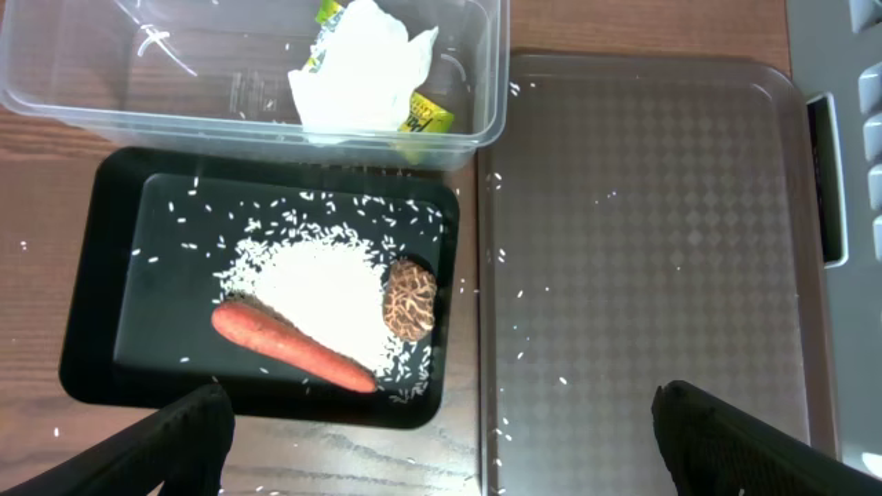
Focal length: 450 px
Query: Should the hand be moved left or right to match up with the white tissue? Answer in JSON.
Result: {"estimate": "left"}
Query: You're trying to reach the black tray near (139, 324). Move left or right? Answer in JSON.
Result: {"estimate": "left"}
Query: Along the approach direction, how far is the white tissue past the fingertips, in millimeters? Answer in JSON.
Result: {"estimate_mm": 287}
